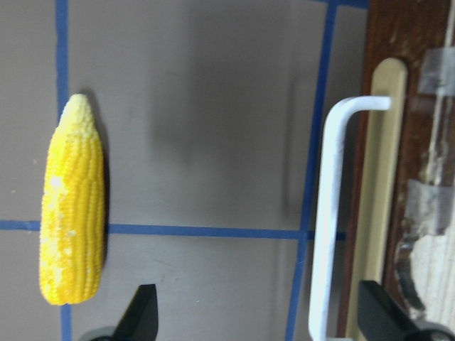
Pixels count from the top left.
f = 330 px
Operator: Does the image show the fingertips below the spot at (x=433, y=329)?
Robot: No.
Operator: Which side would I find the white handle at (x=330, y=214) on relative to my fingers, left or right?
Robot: My answer: right.
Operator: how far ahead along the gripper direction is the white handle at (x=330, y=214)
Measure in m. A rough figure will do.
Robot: Still 0.04 meters.
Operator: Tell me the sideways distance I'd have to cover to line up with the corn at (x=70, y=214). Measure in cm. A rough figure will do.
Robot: That's 15 centimeters left.
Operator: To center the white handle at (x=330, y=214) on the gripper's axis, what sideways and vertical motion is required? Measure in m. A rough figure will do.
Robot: It's 0.05 meters right and 0.03 meters up in the gripper's frame.
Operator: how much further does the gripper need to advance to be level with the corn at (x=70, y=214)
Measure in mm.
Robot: About 115 millimeters, forward only.
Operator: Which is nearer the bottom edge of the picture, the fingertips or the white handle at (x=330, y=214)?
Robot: The fingertips are nearer the bottom of the picture than the white handle at (x=330, y=214).
